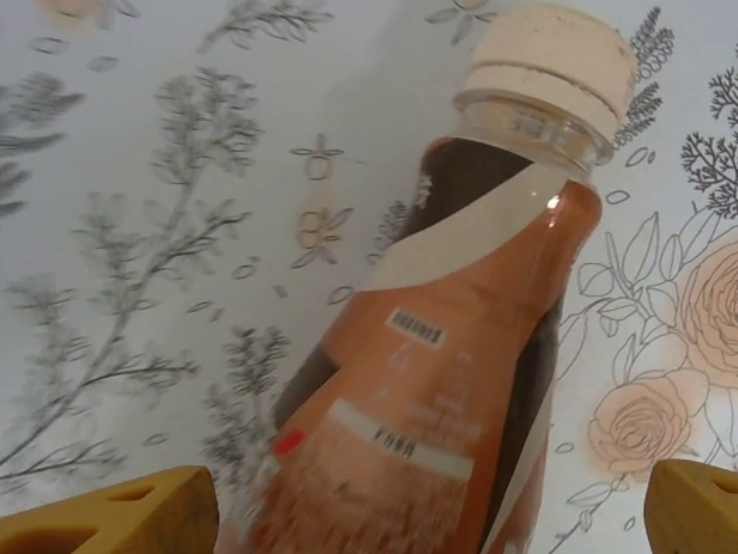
Turn the photo upside down with a half-turn. Is the white bottle cap near x=555, y=56 then to the left or right of the brown bottle near x=390, y=509?
Left.
Is the brown bottle near x=390, y=509's pixel column index in the image higher than the white bottle cap near x=555, y=56's?
No.
